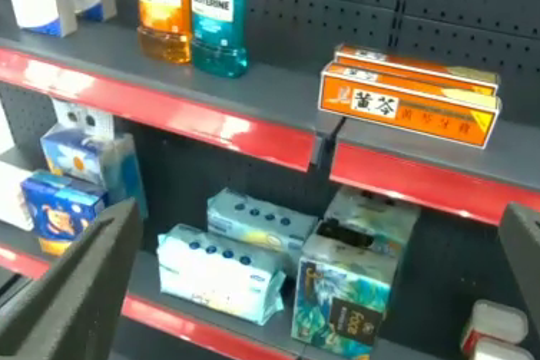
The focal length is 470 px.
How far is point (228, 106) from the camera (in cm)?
50.8
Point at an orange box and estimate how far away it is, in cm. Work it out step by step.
Position in the image: (450, 114)
Edge pixels: (321, 82), (493, 123)
Size in pixels = √((493 - 321)² + (123 - 82)²) = 177 px
True size ≈ 18.3 cm
Distance = focal length × true size / size in pixels = 470 × 18.3 / 177 = 48.6 cm
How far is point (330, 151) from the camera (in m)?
0.49
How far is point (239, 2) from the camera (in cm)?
52.6
